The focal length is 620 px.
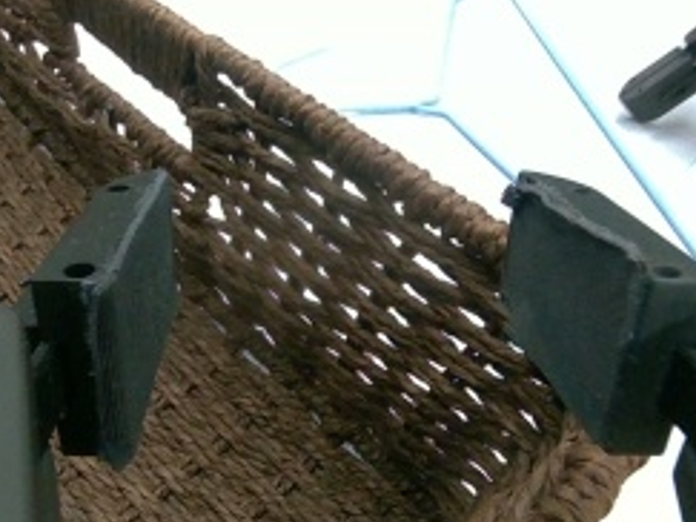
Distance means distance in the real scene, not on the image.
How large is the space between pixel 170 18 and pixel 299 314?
0.328 feet

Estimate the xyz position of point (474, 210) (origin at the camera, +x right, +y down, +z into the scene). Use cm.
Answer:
(2.8, -1.1, 14.2)

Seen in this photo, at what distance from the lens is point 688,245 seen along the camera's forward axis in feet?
1.066

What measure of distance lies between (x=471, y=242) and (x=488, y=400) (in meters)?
0.046

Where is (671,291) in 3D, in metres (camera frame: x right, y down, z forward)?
(0.040, 0.004, 0.080)

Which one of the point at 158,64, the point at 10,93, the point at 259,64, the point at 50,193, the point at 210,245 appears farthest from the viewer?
the point at 10,93

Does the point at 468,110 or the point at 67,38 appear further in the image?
the point at 468,110

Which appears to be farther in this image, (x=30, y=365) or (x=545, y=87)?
(x=545, y=87)

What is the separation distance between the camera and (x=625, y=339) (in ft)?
0.276

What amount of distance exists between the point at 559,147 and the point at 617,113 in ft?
0.194

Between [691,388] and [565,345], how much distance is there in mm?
21

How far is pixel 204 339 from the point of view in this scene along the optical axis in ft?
0.787

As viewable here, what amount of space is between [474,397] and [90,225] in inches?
4.45

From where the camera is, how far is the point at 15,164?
0.922 ft

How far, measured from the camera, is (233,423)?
0.220m

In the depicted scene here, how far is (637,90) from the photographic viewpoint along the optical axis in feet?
1.223

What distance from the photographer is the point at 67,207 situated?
0.884 feet

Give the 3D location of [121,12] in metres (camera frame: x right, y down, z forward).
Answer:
(-0.074, -0.081, 0.198)

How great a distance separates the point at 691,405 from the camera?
8.0 cm

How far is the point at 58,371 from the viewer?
0.253 ft

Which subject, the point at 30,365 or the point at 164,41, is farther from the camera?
the point at 164,41

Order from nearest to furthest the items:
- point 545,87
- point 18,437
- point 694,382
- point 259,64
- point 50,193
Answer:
1. point 18,437
2. point 694,382
3. point 259,64
4. point 50,193
5. point 545,87

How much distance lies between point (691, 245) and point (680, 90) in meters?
0.097
